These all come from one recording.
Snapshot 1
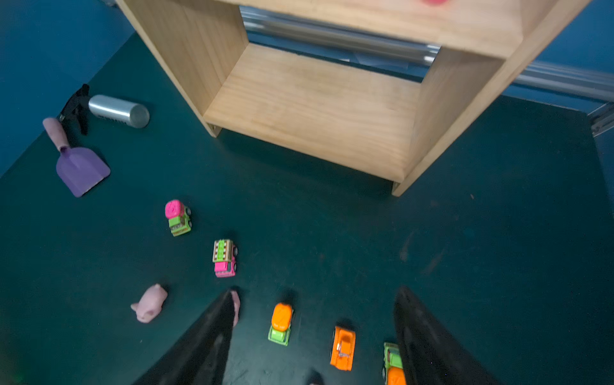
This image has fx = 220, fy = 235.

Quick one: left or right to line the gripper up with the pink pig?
Left

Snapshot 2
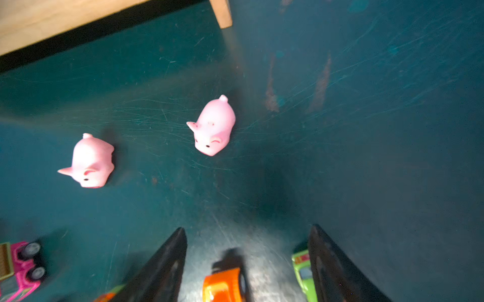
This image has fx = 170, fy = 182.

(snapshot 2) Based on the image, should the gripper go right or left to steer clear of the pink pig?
Right

